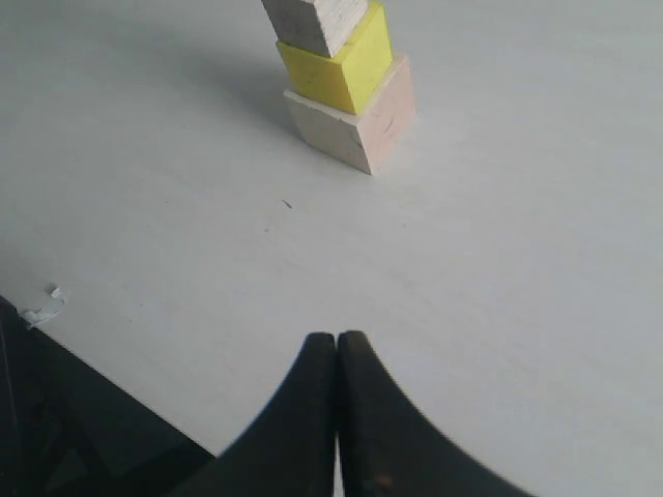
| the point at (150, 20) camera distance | 64.5cm |
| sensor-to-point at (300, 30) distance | 35.5cm |
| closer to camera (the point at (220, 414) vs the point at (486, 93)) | the point at (220, 414) |
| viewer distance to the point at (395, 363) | 40.2cm |
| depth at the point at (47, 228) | 54.7cm |
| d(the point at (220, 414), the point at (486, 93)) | 37.3cm |
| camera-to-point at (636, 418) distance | 34.9cm |
